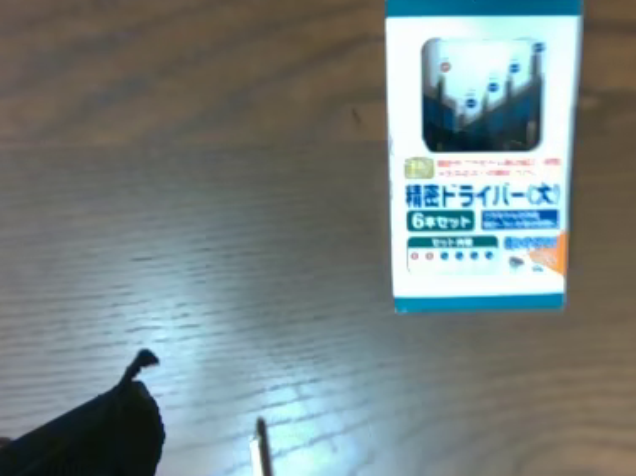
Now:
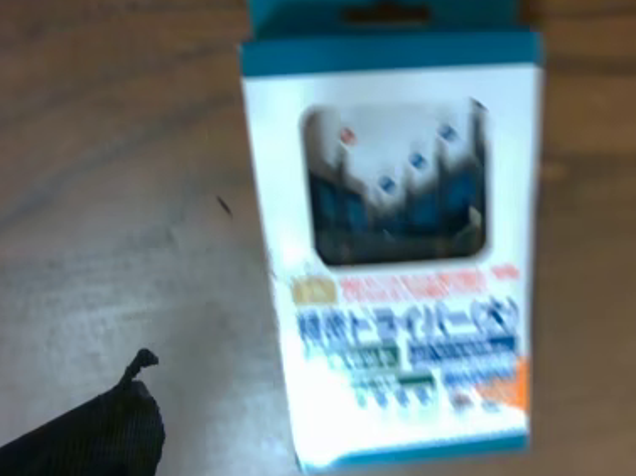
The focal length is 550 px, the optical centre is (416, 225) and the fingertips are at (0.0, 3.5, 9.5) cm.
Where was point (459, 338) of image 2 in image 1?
[517, 210]
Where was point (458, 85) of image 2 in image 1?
[525, 28]
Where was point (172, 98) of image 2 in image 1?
[330, 36]
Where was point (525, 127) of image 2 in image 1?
[569, 61]
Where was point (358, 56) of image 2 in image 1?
[459, 8]
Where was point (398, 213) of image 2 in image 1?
[478, 120]
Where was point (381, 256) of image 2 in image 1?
[465, 148]
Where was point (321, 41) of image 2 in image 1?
out of view
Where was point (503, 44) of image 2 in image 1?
[558, 1]
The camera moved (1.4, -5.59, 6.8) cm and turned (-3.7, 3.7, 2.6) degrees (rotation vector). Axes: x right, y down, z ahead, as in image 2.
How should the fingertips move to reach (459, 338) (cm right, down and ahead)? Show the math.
Match in image 1: (517, 210)
Lens distortion: small
With the camera's turn undone = (517, 210) rotated by (3.7, -3.7, -2.6) degrees = (479, 171)
Parallax in y = 171 - 338 = -167 px
Pixels from centre = 171 - 225 = -54 px
Depth = (focal length × move down - pixels from centre × move ahead) / parallax = (550 × (-5.59) - (-54) × 6.8) / (-167) = (-3074.5 - (-367.2)) / (-167) = -2707.3 / (-167) = 16.2 cm
Right of the camera = (x - centre x) × depth / focal length = (459 - 416) × 16.2 / 550 = 1.3 cm
Down from the camera = (y - centre y) × depth / focal length = (338 - 225) × 16.2 / 550 = 3.3 cm
From the fingertips = (right, down, depth) - fingertips = (1.3, 3.3, 16.2) - (0.0, 3.5, 9.5) = (1.3, -0.2, 6.7) cm
Is that point where the fingertips would close? no
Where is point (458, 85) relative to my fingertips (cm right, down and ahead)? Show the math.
Match in image 1: (525, 28)
Lens distortion: small
With the camera's turn undone = (525, 28) rotated by (3.7, -3.7, -2.6) degrees = (481, -15)
Parallax in y = -15 - 85 = -100 px
Pixels from centre = -15 - 225 = -240 px
Depth = (focal length × move down - pixels from centre × move ahead) / parallax = (550 × (-5.59) - (-240) × 6.8) / (-100) = (-3074.5 - (-1632)) / (-100) = -1442.5 / (-100) = 14.4 cm
Right of the camera = (x - centre x) × depth / focal length = (458 - 416) × 14.4 / 550 = 1.1 cm
Down from the camera = (y - centre y) × depth / focal length = (85 - 225) × 14.4 / 550 = -3.7 cm
From the fingertips = (right, down, depth) - fingertips = (1.1, -3.7, 14.4) - (0.0, 3.5, 9.5) = (1.1, -7.2, 4.9) cm
Is that point where the fingertips would close? no
